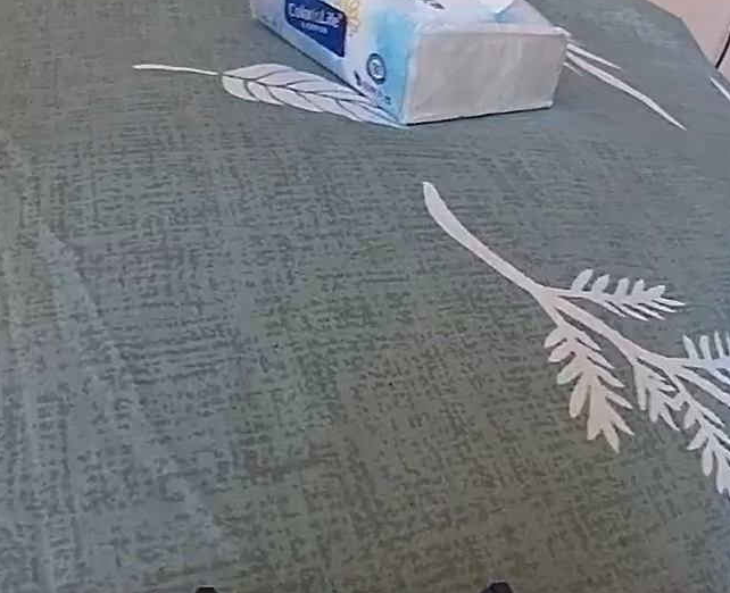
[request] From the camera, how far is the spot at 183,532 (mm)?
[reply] Around 131 mm.
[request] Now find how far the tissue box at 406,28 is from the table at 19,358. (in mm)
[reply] Around 173 mm.
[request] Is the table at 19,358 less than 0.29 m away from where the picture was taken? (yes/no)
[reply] Yes.
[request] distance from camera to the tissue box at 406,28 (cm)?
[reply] Around 24.3 cm.
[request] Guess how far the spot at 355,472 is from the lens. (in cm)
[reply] Around 15.0 cm.
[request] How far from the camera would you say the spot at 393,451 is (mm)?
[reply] Around 157 mm.
